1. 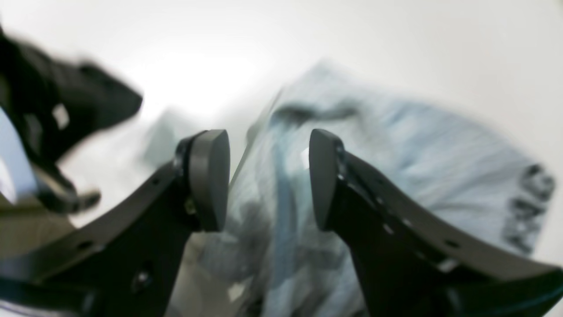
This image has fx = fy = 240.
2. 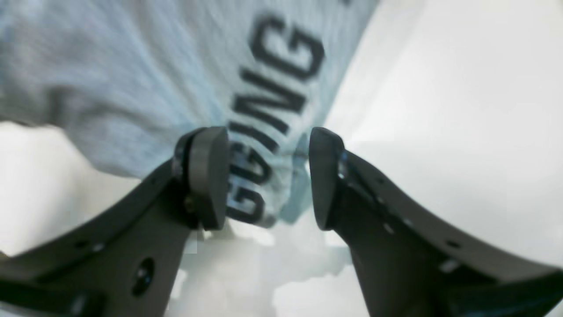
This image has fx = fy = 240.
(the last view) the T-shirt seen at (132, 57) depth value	0.125 m.
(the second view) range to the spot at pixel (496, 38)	0.125 m.
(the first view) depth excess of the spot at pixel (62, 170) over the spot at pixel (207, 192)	0.117 m.
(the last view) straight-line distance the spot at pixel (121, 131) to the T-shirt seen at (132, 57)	0.040 m.
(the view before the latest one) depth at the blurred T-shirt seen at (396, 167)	0.194 m.
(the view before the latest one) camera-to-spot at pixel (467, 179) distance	0.193 m.
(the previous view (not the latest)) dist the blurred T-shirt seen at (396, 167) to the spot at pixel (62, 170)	0.274 m.
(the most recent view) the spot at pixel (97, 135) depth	0.130 m.
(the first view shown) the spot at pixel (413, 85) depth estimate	0.190 m.
